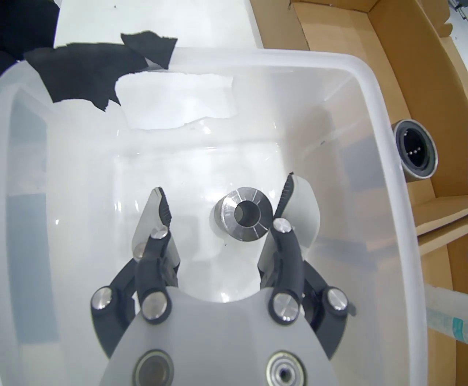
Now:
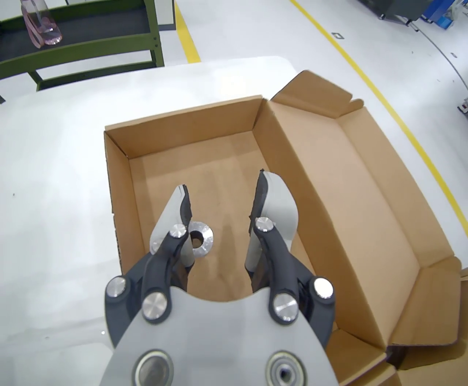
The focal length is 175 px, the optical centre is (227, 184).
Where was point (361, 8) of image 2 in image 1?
out of view
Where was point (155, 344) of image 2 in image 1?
on the gripper
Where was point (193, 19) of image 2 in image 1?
out of view
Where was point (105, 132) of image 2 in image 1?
out of view
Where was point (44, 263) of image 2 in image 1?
[162, 76]
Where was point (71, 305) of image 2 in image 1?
[196, 122]
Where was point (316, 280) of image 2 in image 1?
on the gripper
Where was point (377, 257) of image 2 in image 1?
out of view
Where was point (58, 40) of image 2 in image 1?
out of view
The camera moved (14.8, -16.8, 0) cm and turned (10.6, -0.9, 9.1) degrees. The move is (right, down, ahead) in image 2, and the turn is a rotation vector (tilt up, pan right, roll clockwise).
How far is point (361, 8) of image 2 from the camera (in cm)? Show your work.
Match in image 1: out of view, so can't triangulate
Estimated depth: about 205.7 cm
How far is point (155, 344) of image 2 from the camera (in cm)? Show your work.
Match in image 1: it moves with the camera, so can't triangulate
Estimated depth: about 4.8 cm
